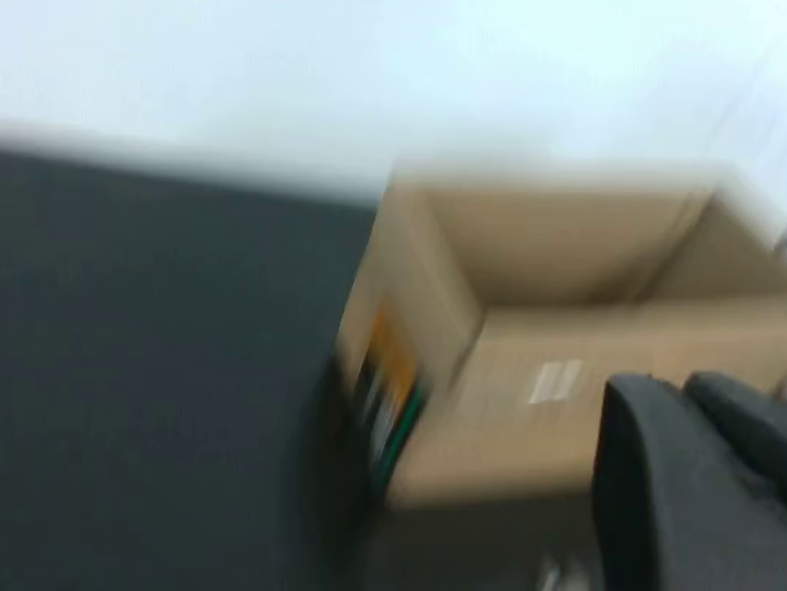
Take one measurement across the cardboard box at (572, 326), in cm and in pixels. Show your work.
True size ≈ 16.2 cm
Opposite edges: (561, 177), (584, 488)
Size in the image = √((584 − 561)² + (488 − 177)²) = 312 px
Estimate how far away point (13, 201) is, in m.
0.545
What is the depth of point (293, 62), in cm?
58.1
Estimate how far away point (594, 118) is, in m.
0.635
